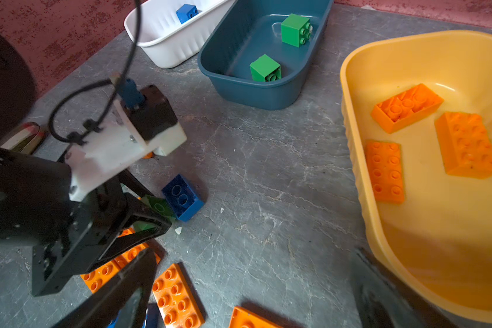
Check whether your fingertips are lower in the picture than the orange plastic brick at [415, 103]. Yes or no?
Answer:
Yes.
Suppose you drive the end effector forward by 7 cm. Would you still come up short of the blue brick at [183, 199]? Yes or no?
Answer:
yes
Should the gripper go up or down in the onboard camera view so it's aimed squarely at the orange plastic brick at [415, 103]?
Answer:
In the picture, up.
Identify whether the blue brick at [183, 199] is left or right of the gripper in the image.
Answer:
Left.
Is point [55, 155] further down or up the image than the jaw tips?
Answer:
Point [55, 155] is further up in the image.
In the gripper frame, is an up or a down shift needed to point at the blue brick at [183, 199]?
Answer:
Move the gripper down.
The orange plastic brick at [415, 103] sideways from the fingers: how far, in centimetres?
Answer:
Close to 20 cm right.
